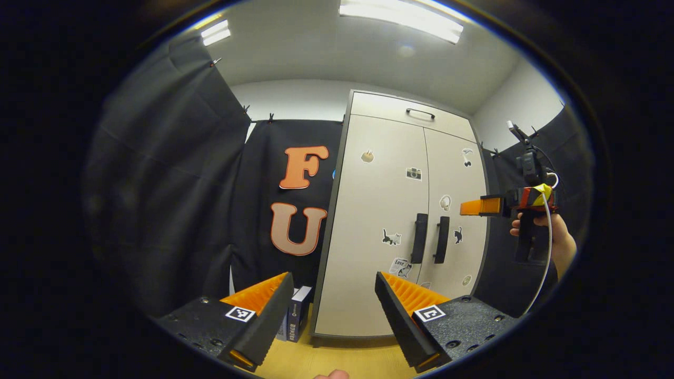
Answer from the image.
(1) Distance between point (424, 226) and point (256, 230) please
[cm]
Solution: approx. 90.5 cm
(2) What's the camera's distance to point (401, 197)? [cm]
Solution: approx. 42.6 cm
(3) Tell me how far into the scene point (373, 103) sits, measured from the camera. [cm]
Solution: approx. 52.3 cm
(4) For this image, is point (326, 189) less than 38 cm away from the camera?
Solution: no
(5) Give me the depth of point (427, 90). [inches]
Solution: approx. 64.3 in
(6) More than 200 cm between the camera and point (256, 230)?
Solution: no
